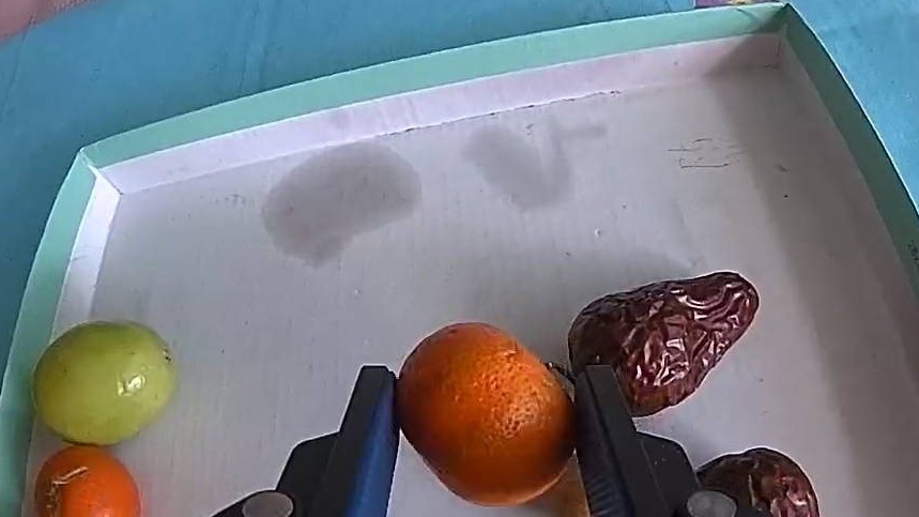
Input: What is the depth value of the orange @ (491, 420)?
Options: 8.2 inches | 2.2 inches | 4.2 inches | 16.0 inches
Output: 4.2 inches
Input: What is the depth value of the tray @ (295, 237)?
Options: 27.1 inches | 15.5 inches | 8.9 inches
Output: 8.9 inches
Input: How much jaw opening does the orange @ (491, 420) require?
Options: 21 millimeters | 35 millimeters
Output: 35 millimeters
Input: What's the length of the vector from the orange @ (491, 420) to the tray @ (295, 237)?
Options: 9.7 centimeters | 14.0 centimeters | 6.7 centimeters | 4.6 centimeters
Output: 14.0 centimeters
